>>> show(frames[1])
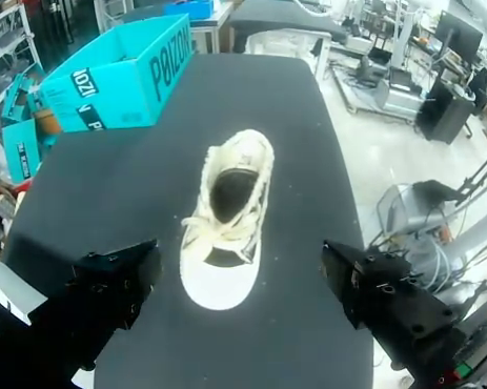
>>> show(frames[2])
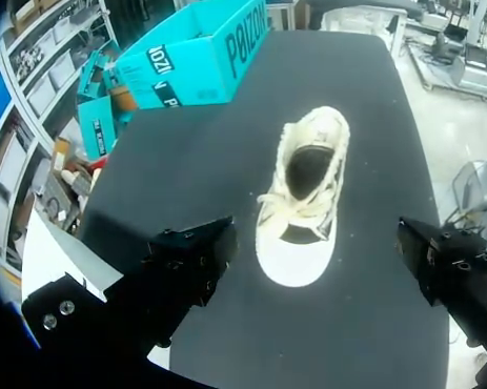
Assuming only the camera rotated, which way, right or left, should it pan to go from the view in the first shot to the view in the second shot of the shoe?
Left

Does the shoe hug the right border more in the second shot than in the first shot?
Yes

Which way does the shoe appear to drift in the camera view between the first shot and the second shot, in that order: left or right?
Right

